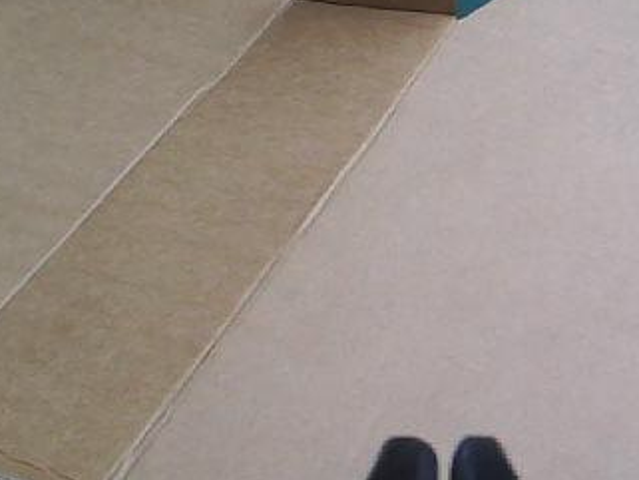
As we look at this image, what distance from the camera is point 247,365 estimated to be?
374 millimetres

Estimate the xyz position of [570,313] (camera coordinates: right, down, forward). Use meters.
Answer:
(0.097, 0.029, 0.373)

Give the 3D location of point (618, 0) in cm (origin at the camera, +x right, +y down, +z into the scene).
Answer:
(15.3, -12.3, 49.4)

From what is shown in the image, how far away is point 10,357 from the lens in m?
0.39

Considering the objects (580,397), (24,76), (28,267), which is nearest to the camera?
(580,397)

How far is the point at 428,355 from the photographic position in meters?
0.37

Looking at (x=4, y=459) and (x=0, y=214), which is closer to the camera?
(x=4, y=459)

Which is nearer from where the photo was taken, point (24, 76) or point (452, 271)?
point (452, 271)

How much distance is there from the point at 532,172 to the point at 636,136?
5.3 centimetres

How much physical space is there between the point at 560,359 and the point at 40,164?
0.804ft

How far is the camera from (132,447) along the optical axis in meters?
0.36

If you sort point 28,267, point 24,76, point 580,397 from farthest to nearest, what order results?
point 24,76
point 28,267
point 580,397

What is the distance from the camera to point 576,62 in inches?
18.38

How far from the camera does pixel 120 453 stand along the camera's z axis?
0.36 metres

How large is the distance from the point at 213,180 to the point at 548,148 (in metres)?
0.15

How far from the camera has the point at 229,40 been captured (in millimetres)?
500

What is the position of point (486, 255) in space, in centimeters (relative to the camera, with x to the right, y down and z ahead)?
(6.8, 0.6, 39.5)

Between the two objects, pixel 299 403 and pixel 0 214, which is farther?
pixel 0 214

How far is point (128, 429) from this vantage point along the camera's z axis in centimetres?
36.3

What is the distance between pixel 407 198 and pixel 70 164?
0.496 feet

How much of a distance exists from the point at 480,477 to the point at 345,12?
42.6cm

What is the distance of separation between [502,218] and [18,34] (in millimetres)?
269

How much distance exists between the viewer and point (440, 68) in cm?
47.2
